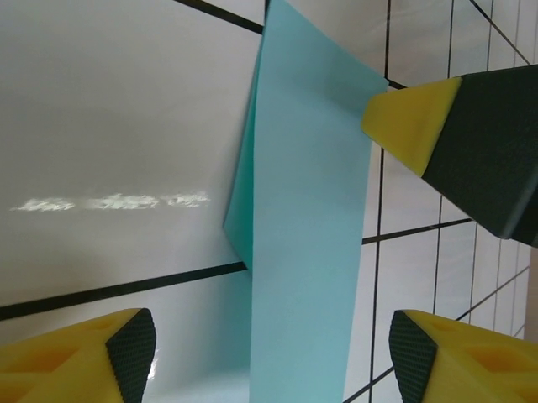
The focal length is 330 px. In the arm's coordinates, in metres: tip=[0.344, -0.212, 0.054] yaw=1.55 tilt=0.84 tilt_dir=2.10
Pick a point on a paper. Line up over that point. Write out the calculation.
Paper: pixel (305, 196)
Where the gripper would land: (191, 288)
Offset right in the picture ≈ 0.063 m
Offset up in the picture ≈ 0.033 m
Picture right, in the arm's axes = (cos(yaw), sin(yaw)) = (cos(1.55), sin(1.55)) = (0.021, 1.000)
Picture up, in the arm's axes = (-sin(yaw), cos(yaw)) = (-1.000, 0.021)
Move = offset right · picture right + offset up · picture up = 0.063 · (0.021, 1.000) + 0.033 · (-1.000, 0.021) = (-0.032, 0.064) m
Target = tip + move = (0.344, -0.212) + (-0.032, 0.064) = (0.312, -0.148) m
Distance to move = √((-0.032)² + 0.064²) = 0.072 m
Already lined up (within 0.02 m)? 0.072 ≥ 0.02, so no
